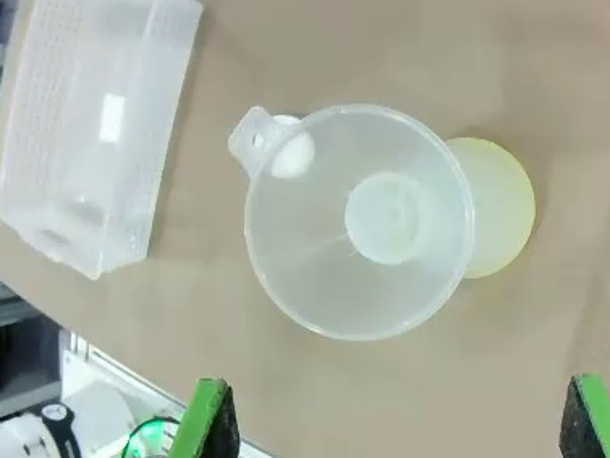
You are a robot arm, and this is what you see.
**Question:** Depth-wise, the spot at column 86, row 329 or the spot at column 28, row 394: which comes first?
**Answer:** spot at column 86, row 329

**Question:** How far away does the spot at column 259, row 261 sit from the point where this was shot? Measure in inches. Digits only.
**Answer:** 10.2

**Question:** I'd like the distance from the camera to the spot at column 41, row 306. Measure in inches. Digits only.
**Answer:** 28.6

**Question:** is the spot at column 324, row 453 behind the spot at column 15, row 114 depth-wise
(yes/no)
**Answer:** No.

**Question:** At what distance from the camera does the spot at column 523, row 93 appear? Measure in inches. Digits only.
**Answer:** 15.9

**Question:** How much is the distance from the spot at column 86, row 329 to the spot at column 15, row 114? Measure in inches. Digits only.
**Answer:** 10.6

